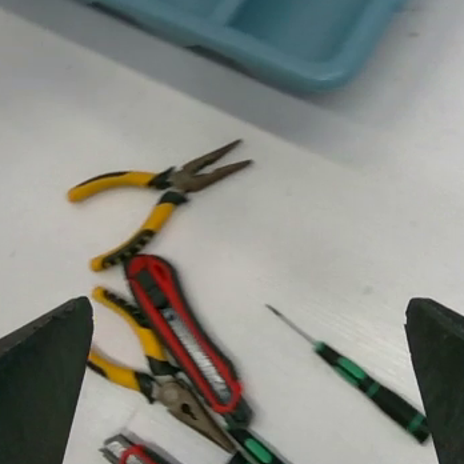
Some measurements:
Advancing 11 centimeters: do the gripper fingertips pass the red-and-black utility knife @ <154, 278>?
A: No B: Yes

A

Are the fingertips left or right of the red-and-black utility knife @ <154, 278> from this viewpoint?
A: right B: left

A

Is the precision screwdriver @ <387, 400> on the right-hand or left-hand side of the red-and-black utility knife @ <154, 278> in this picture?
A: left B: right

B

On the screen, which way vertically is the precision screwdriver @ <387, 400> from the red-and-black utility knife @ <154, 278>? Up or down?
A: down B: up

A

